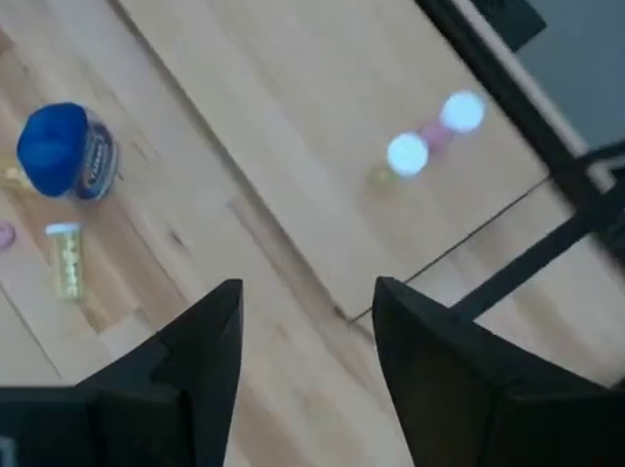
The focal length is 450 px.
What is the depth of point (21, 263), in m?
0.388
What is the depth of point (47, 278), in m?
0.387
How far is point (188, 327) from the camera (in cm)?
7.7
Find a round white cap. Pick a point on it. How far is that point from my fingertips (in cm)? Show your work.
Where the fingertips would meet: at (308, 297), depth ≈ 10.9 cm
Round white cap: at (407, 149), depth ≈ 28.9 cm
Ahead = object depth - fingertip depth = 28.9 - 10.9 = 18.0 cm
Right of the fingertips ≈ 8.2 cm
Down from the fingertips ≈ -6.6 cm
Total distance = √(ahead² + right² + down²) = √(18.0² + 8.2² + (-6.6)²) = 20.9 cm
